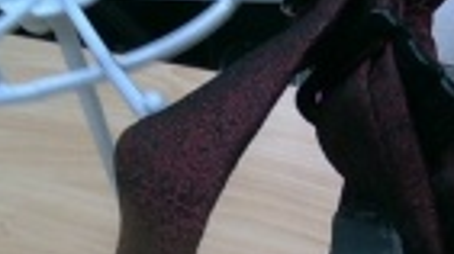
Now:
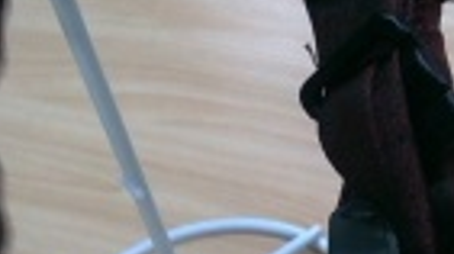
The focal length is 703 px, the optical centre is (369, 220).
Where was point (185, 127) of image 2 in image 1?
hidden
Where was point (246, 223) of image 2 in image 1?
out of view
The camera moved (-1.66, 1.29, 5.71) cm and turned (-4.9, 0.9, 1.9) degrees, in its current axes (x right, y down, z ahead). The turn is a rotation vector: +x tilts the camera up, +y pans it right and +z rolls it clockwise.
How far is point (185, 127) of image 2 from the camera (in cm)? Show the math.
Match in image 1: hidden, so can't triangulate
Estimated depth ≈ 35.3 cm
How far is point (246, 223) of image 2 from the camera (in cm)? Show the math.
Match in image 1: out of view, so can't triangulate
Estimated depth ≈ 30.2 cm
